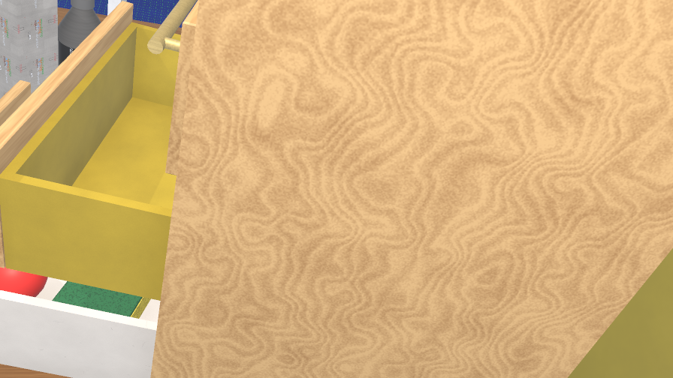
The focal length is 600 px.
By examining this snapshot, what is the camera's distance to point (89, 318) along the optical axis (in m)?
0.493

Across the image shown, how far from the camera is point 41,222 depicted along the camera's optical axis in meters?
0.434

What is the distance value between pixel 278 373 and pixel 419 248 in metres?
0.172

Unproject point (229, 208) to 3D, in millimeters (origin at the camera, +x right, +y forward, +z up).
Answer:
(-68, 387, -12)

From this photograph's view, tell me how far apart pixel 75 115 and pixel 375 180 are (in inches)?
11.40

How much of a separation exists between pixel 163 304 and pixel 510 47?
11.74 inches

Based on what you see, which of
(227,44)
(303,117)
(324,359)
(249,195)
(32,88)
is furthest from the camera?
(32,88)

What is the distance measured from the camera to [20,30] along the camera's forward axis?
27.72 inches

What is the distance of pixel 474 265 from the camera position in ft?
1.334

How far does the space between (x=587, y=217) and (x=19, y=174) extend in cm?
38.5

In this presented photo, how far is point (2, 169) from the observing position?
416 millimetres

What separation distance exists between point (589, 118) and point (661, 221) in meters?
0.095

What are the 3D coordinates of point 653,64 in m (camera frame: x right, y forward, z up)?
(0.166, 0.316, 0.065)

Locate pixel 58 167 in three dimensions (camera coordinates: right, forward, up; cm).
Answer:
(-23.0, 50.1, 1.8)

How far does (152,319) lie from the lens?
0.610 metres

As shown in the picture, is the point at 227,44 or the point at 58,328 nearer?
the point at 227,44

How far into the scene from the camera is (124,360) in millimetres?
524

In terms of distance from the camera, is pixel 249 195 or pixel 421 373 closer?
pixel 249 195

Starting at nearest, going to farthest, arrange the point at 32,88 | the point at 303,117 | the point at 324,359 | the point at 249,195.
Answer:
the point at 303,117 < the point at 249,195 < the point at 324,359 < the point at 32,88

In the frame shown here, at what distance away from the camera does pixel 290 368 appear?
18.96 inches

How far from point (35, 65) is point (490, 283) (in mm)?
623

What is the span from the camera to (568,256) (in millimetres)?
398

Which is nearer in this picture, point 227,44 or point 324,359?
point 227,44
